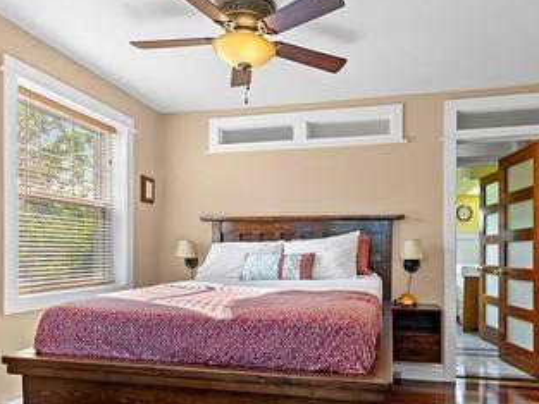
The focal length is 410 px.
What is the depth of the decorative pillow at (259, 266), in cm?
324.9
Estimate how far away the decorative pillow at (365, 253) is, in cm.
354.8
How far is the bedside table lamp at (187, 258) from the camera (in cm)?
388.9
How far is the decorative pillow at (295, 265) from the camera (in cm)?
318.8
